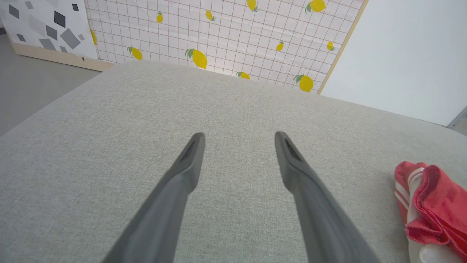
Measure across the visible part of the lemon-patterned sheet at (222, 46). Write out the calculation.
True span ≈ 123.5 cm
Edges: (96, 46), (341, 46)
Span in the image = 341 - 96 = 245 px
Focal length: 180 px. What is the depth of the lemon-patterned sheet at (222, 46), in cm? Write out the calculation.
Distance = focal length × true span / span in the image = 180 × 123.5 / 245 = 90.7 cm
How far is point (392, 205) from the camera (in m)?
0.22
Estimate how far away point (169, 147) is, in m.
0.23
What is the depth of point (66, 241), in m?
0.14
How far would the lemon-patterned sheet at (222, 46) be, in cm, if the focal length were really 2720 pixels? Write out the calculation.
Distance = focal length × true span / span in the image = 2720 × 123.5 / 245 = 1371.1 cm
